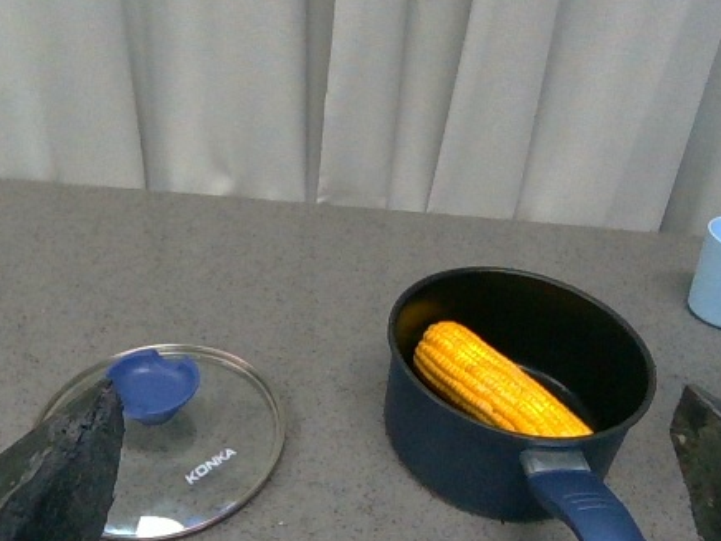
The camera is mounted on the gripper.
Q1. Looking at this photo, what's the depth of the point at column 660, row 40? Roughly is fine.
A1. 64 centimeters

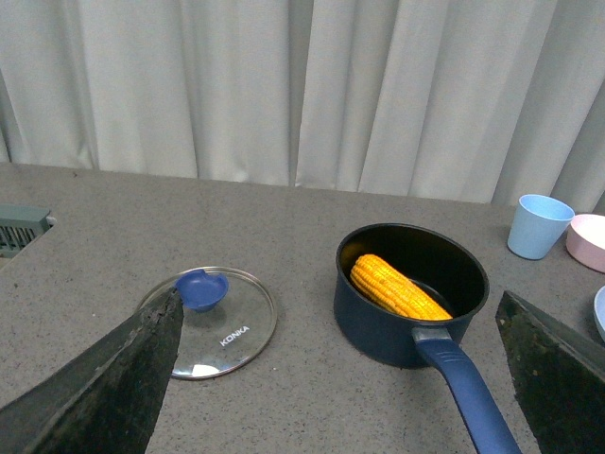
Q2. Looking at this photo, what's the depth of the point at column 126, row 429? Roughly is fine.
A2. 7 centimeters

